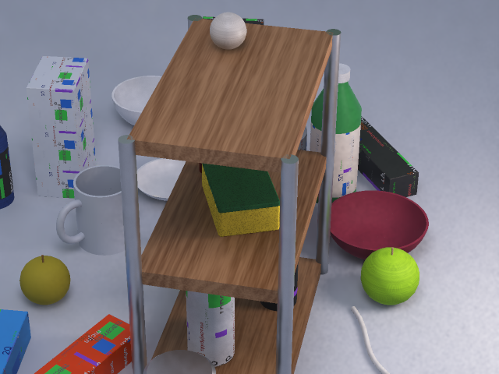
| nearer the camera, the sponge near <240, 199> or the mug near <96, 211> | sponge |
| the box near <61, 123> depth (feet) | 5.3 |
| depth reading for the bowl near <376, 222> (feet) | 5.3 |
